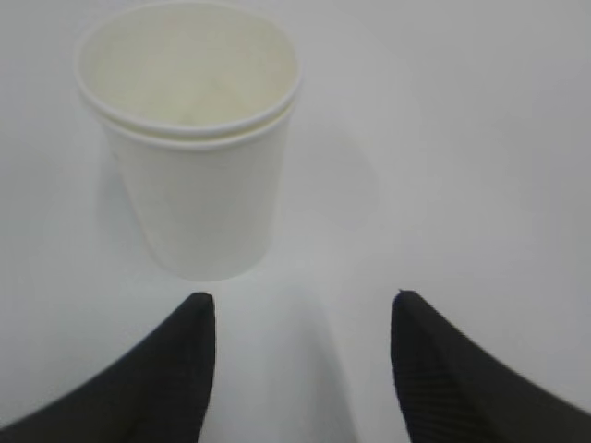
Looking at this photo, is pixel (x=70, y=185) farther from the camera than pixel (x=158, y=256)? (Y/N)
Y
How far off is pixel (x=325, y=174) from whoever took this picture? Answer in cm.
Pixel (x=325, y=174) sits about 22.7 cm away.
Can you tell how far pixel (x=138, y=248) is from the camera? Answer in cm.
Approximately 18.8 cm.
